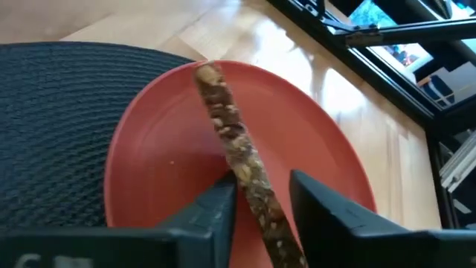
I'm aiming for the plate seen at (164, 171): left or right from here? For the plate seen at (164, 171), it's left.
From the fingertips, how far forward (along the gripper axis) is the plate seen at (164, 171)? It's 30 mm.
